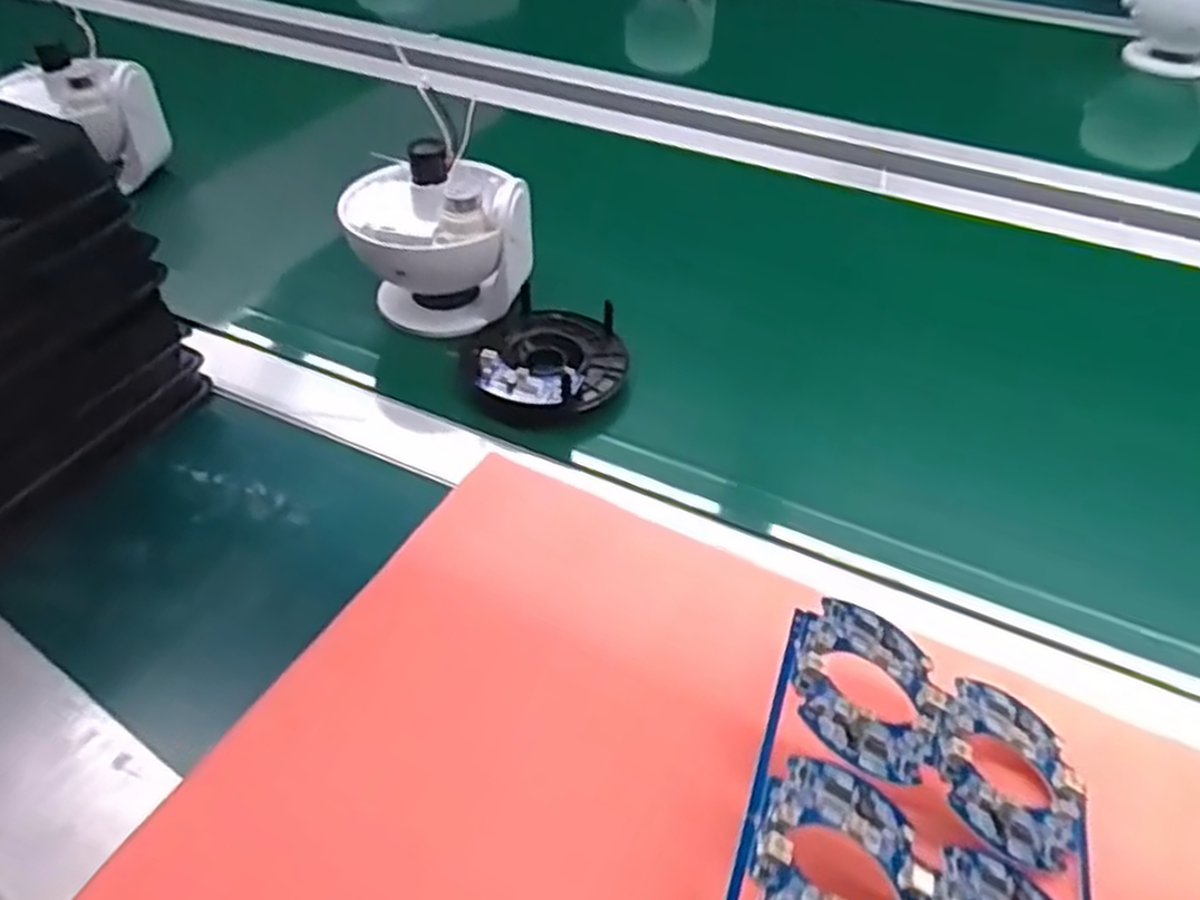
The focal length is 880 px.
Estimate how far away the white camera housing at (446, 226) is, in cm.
58.7
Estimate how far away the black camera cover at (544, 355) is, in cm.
55.6
